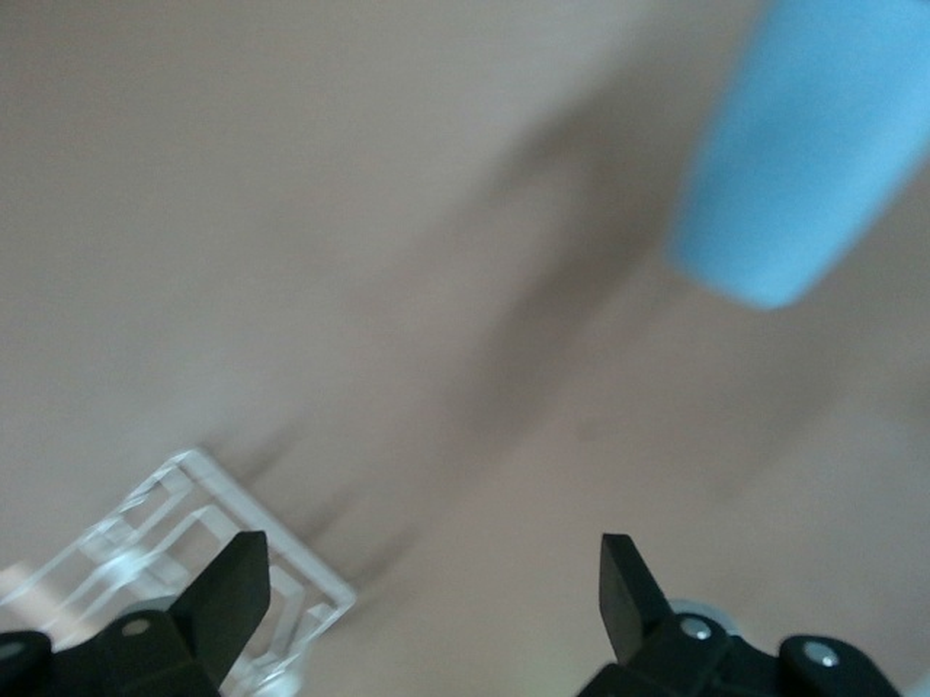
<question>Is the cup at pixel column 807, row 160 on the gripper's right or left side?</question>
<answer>right</answer>
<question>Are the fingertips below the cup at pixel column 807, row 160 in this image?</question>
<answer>yes</answer>
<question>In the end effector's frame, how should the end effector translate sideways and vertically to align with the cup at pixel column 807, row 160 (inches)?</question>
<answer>right by 5.4; up by 5.1</answer>
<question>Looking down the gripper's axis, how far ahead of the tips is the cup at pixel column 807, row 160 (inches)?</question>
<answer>2.2</answer>
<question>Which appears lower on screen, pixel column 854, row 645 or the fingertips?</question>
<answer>pixel column 854, row 645</answer>
